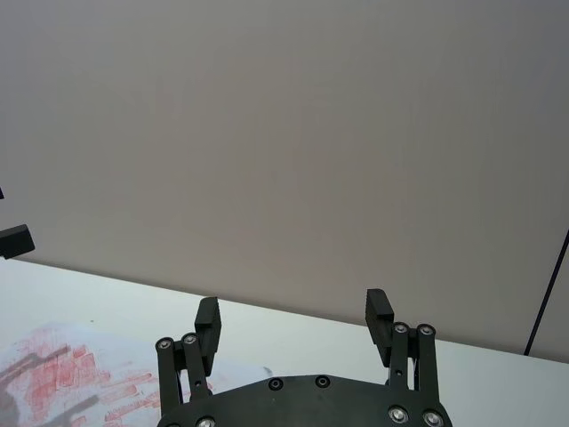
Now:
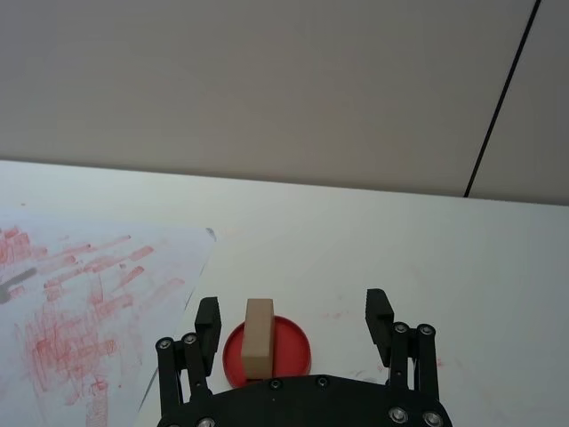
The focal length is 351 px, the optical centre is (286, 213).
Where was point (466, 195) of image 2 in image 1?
[525, 353]
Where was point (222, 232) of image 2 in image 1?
[281, 374]
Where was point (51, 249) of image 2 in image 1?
[114, 375]
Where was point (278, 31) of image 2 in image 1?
[351, 195]
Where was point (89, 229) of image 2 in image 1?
[152, 357]
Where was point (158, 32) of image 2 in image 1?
[246, 186]
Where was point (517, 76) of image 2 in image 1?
out of view
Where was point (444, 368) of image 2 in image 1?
out of view
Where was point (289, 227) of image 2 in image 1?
[347, 375]
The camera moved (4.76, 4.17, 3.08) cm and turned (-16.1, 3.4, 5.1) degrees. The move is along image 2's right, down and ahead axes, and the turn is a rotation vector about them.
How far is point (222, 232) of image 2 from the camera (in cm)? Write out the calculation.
Match in image 1: (281, 374)
Lens distortion: small
With the camera's turn undone = (281, 374) rotated by (16.1, -3.4, -5.1) degrees = (270, 267)
Disparity in x = 270 − 222 = 48 px
Pixels from centre = 270 − 286 = -16 px
Depth = (focal length × move right − pixels from centre × move ahead) / disparity = (351 × 4.76 − (-16) × 3.08) / 48 = (1670.76 − (-49.28)) / 48 = 1720.04 / 48 = 35.8 cm
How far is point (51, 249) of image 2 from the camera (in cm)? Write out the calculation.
Match in image 1: (114, 375)
Lens distortion: small
With the camera's turn undone = (114, 375) rotated by (16.1, -3.4, -5.1) degrees = (114, 284)
Disparity in x = 114 − 51 = 63 px
Pixels from centre = 114 − 286 = -172 px
Depth = (focal length × move right − pixels from centre × move ahead) / disparity = (351 × 4.76 − (-172) × 3.08) / 63 = (1670.76 − (-529.76)) / 63 = 2200.52 / 63 = 34.9 cm
